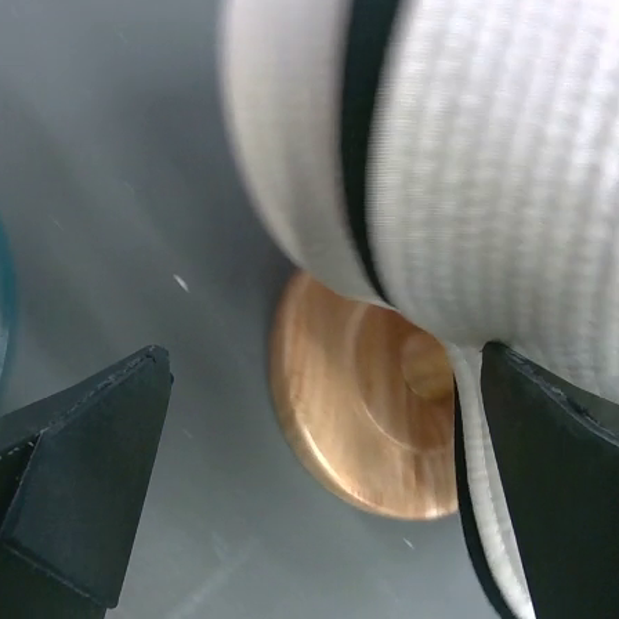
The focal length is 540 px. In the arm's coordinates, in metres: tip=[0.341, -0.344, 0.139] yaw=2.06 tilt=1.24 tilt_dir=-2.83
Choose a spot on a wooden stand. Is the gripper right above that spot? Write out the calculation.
Wooden stand: at (362, 380)
Spot straight below the gripper: (205, 403)
Offset right in the picture: about 0.073 m
Offset up in the picture: about 0.013 m
Picture right, in the arm's axes = (cos(yaw), sin(yaw)) = (cos(2.06), sin(2.06)) = (-0.470, 0.883)
Picture up, in the arm's axes = (-sin(yaw), cos(yaw)) = (-0.883, -0.470)
Move = offset right * picture right + offset up * picture up = 0.073 * (-0.470, 0.883) + 0.013 * (-0.883, -0.470) = (-0.046, 0.058) m
Target = tip + move = (0.341, -0.344) + (-0.046, 0.058) = (0.295, -0.286) m
Length of the move = sqrt((-0.046)^2 + 0.058^2) = 0.074 m
Lined up (within 0.02 m)? 0.074 >= 0.02, so no
